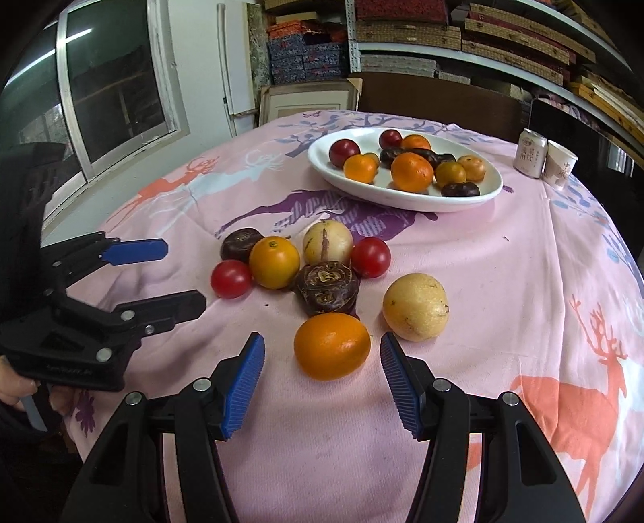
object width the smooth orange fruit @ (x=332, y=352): 1.6in
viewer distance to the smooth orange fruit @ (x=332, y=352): 4.5in
